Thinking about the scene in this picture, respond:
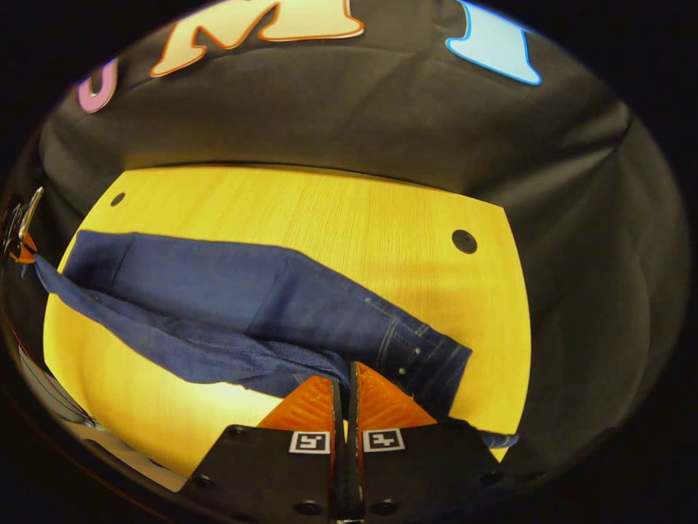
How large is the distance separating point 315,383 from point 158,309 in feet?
1.092

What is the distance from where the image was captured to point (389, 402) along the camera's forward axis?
0.267 ft

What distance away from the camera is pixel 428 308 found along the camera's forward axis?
32.9cm

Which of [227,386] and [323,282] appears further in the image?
[323,282]

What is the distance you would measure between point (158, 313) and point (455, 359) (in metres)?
0.455

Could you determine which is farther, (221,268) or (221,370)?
(221,268)

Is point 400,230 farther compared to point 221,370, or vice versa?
point 400,230

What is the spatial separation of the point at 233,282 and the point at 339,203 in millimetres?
247

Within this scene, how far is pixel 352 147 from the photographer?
0.387 metres

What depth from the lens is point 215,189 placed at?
1.405 ft

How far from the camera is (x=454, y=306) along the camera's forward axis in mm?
334

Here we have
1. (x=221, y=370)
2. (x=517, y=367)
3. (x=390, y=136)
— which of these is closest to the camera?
(x=221, y=370)

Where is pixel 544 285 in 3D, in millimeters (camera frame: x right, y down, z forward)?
(629, 79, 552)

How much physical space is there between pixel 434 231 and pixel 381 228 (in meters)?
0.102

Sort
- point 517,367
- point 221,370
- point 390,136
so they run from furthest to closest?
point 390,136 > point 517,367 > point 221,370

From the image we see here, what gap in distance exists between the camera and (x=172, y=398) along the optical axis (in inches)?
8.25

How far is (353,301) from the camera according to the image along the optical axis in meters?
0.321

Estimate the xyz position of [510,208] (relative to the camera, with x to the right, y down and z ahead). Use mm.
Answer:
(411, -158, 480)

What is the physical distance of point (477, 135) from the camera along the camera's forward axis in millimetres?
315

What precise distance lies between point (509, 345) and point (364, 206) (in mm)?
385

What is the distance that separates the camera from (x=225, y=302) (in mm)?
299

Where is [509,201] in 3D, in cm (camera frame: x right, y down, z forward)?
(39.5, -17.0, 46.0)

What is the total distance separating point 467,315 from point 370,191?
0.319 meters
